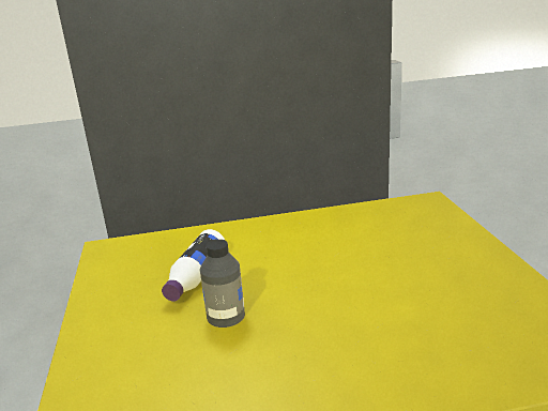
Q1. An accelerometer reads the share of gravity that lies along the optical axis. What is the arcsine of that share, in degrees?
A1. 25 deg.

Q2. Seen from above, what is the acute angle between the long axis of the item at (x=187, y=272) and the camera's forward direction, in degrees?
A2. 19 deg.

